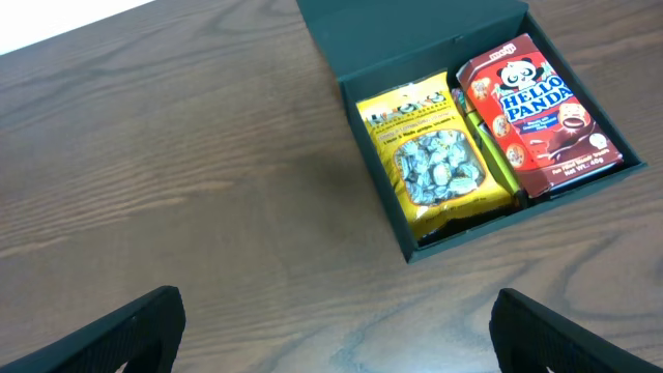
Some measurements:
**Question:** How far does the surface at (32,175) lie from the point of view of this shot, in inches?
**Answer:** roughly 17.9 in

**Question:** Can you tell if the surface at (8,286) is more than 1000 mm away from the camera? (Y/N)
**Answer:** N

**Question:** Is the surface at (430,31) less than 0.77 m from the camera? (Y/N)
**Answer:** Y

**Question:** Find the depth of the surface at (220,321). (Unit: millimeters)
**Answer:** roughly 354 mm

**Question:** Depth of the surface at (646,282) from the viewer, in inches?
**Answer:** roughly 12.1 in

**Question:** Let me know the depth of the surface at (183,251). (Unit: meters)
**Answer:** roughly 0.385 m

